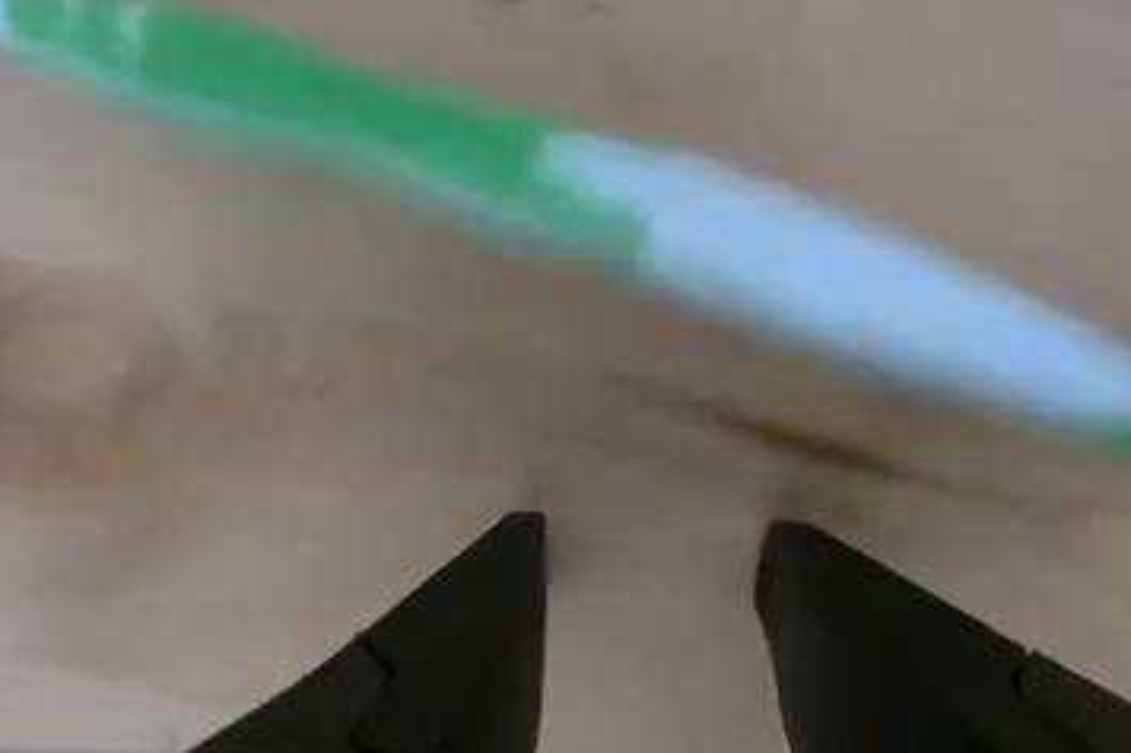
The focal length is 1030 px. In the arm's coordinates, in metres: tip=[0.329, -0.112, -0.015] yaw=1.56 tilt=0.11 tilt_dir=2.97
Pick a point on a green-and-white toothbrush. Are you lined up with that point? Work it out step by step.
Green-and-white toothbrush: at (703, 230)
Where the gripper would land: (657, 557)
Gap right in the image ≈ 0.003 m
Gap up in the image ≈ 0.035 m
Image right, in the arm's axes = (cos(yaw), sin(yaw)) = (cos(1.56), sin(1.56)) = (0.011, 1.000)
Image up, in the arm's axes = (-sin(yaw), cos(yaw)) = (-1.000, 0.011)
Move = gap right × image right + gap up × image up = 0.003 × (0.011, 1.000) + 0.035 × (-1.000, 0.011) = (-0.035, 0.003) m
Goal = tip + move = (0.329, -0.112) + (-0.035, 0.003) = (0.294, -0.109) m
Distance to move = √((-0.035)² + 0.003²) = 0.035 m
Lined up (within 0.02 m)? 0.035 ≥ 0.02, so no
